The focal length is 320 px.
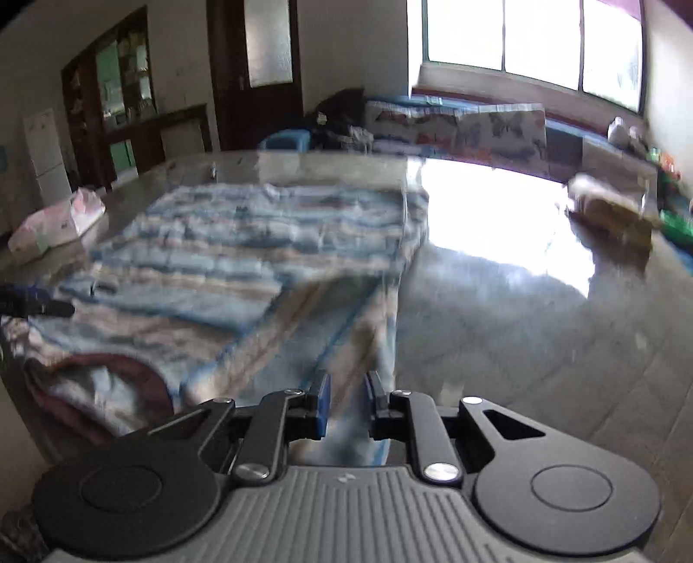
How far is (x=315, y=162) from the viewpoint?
59.0 cm

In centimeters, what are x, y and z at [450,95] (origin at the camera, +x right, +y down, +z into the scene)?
(75.2, -148.6, 189.1)

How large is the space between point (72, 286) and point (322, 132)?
5.167ft

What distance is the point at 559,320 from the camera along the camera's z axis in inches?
9.09

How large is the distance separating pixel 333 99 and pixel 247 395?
2160mm

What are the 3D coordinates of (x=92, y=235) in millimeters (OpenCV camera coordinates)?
(-429, -110, 408)

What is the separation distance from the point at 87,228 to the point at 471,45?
9.716 ft

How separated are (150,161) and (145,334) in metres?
3.542

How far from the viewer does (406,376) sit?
7.94 inches

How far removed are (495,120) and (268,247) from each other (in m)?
1.826

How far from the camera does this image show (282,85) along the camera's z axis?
2156 mm

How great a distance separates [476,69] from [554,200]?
2.404 metres

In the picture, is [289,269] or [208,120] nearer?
[289,269]

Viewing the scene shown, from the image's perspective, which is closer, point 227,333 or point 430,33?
point 227,333

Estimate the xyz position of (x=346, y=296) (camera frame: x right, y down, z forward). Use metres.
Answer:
(0.000, -0.003, 0.238)

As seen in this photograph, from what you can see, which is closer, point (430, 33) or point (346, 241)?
point (346, 241)

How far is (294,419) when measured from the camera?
3.47 inches

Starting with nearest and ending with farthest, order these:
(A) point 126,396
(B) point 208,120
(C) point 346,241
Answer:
(A) point 126,396
(C) point 346,241
(B) point 208,120

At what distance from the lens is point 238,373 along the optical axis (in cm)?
18.7

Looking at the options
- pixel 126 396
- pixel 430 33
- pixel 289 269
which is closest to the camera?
pixel 126 396

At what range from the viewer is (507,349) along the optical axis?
8.36 inches

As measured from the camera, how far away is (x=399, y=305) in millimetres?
251

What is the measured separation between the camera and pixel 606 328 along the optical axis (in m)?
0.220
